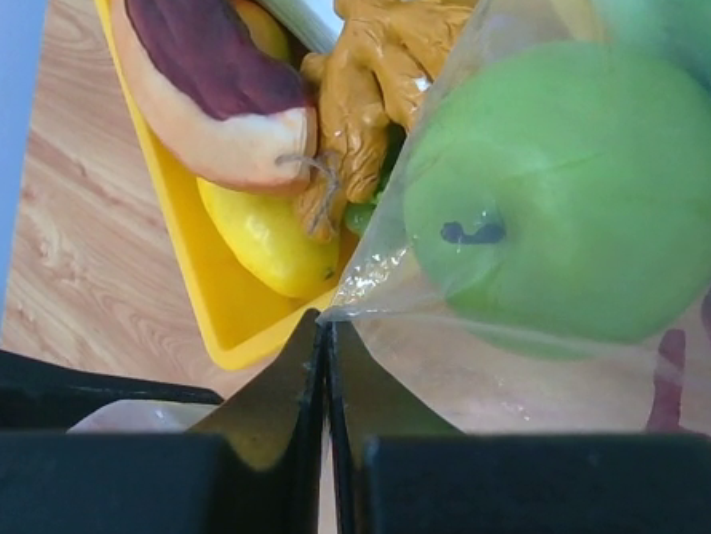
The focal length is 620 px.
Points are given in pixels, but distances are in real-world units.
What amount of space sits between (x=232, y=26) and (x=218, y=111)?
41mm

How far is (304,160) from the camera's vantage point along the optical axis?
26.1cm

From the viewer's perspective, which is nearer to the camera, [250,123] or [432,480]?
[432,480]

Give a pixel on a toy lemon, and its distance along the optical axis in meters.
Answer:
(269, 242), 0.316 meters

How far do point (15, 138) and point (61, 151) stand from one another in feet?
0.419

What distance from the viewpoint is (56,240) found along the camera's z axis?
56.0 centimetres

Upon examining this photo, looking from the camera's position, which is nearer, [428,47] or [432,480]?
[432,480]

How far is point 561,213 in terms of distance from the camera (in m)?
0.148

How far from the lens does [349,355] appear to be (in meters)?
0.110

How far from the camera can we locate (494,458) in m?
0.035

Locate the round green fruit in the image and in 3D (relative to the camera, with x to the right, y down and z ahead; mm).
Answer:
(572,186), at (52, -19, 148)

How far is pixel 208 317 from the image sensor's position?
0.335 m

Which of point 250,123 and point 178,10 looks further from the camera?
point 178,10

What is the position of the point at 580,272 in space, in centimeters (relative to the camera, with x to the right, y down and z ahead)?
(5.4, 0.1, 15.0)

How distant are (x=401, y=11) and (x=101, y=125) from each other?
0.351 meters

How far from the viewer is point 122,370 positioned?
1.650 feet

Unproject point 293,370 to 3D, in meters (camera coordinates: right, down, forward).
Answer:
(-0.010, 0.017, 0.103)

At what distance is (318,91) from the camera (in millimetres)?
272
